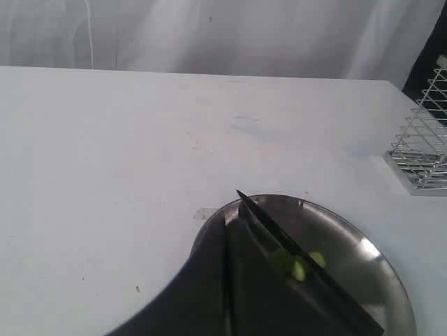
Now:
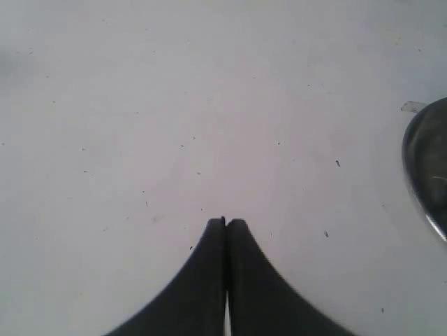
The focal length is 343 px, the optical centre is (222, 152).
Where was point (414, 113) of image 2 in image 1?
[204, 220]
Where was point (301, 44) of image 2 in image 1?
[115, 155]
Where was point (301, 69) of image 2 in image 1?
[114, 185]
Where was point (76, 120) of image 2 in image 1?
out of view
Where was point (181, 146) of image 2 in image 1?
out of view
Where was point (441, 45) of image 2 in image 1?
[227, 149]
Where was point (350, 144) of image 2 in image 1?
[152, 266]
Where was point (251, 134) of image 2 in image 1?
[60, 273]
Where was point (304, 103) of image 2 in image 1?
[114, 225]
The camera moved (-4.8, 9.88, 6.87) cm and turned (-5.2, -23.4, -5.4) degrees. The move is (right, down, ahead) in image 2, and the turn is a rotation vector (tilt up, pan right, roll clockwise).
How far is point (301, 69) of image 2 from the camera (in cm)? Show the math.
Same point in image 1: (114, 185)
Lens distortion: small
Corrected for the turn = (114, 185) rotated by (5.2, 23.4, 5.4) degrees = (257, 149)
Parallax in y = 149 - 69 = 80 px
Pixels from centre = 149 - 152 = -3 px
Depth = (focal length * move down - pixels from centre * move ahead) / parallax = (343 * 9.88 - (-3) * 6.87) / 80 = (3388.84 - (-20.61)) / 80 = 3409.45 / 80 = 42.6 cm
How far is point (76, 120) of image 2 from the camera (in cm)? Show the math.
Same point in image 1: out of view, so can't triangulate
Depth by eye ~ 35.5 cm
